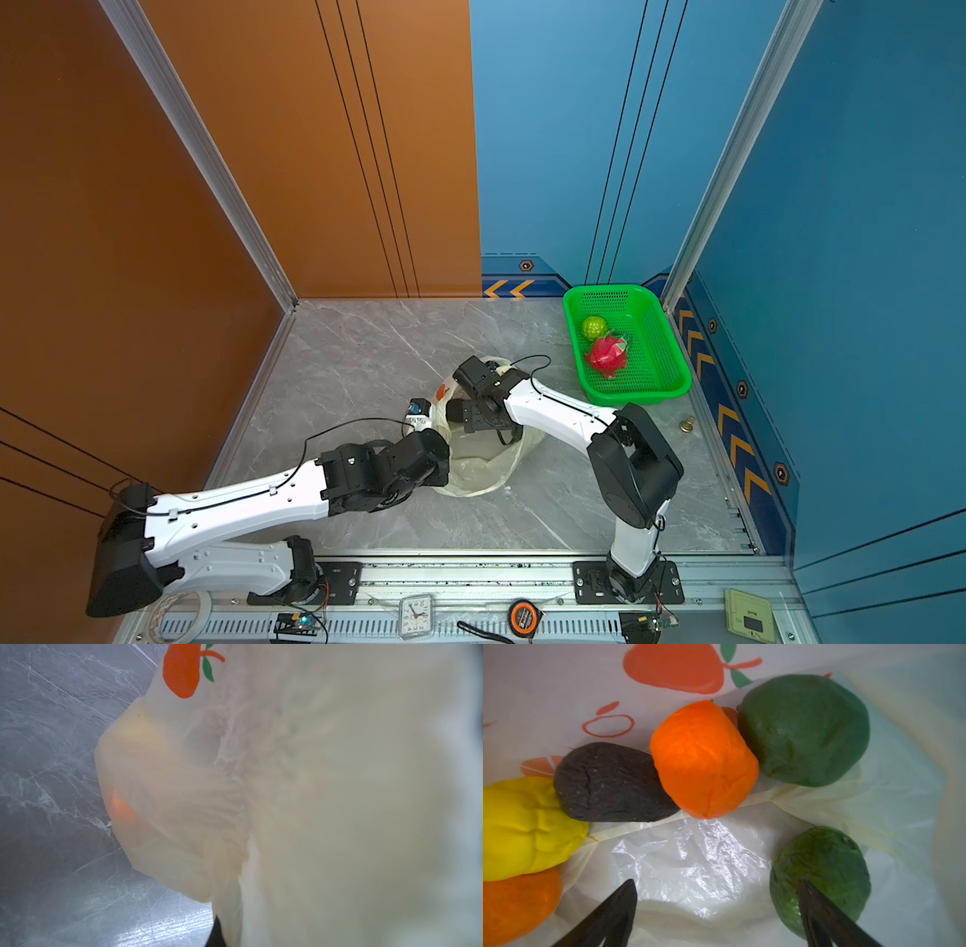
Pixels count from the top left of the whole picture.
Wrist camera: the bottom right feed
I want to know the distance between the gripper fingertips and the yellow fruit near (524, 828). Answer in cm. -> That's about 12.8 cm.
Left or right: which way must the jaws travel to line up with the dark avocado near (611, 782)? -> Left.
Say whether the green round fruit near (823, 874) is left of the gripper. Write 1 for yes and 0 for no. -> 0
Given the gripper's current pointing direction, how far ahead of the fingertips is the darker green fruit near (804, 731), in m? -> 0.037 m ahead.
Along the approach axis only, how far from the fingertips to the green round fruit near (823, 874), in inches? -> That'd be 0.6 in.
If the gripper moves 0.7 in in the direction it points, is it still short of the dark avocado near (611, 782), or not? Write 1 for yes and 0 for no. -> 1
